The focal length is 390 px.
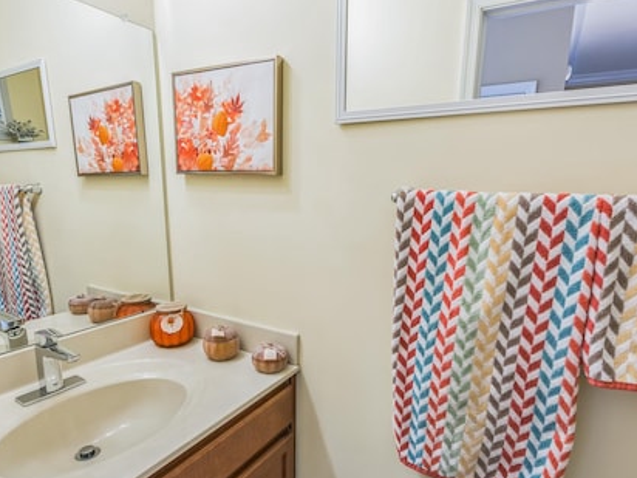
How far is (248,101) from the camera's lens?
118 cm

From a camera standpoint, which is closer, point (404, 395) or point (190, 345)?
point (404, 395)

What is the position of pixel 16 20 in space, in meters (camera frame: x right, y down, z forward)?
(-0.82, -0.58, 1.12)

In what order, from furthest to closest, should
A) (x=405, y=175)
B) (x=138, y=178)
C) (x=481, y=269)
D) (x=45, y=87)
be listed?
1. (x=138, y=178)
2. (x=45, y=87)
3. (x=405, y=175)
4. (x=481, y=269)

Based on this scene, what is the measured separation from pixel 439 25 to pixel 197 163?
31.3 inches

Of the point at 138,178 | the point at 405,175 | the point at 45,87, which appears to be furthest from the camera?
the point at 138,178

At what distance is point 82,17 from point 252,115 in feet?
2.03

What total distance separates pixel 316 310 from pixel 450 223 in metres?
0.49

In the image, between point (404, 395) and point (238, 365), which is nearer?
point (404, 395)

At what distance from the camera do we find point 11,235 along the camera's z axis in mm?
1128

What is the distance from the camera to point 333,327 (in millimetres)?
1159

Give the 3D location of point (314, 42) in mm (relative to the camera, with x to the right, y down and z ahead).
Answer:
(-11, -516, 1099)

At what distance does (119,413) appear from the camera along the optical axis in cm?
112

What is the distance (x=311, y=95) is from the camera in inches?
44.0

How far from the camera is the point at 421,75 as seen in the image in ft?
3.24

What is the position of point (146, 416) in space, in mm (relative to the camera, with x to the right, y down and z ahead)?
(-524, 544, 1140)

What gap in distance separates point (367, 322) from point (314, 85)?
2.20 feet

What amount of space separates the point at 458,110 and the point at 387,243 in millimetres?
354

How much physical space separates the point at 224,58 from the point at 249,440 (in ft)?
3.67

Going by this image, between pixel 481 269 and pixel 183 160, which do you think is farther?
pixel 183 160

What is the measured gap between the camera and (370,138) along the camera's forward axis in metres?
1.05

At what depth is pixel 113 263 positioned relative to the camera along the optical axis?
1.39m

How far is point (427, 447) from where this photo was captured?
3.11 ft
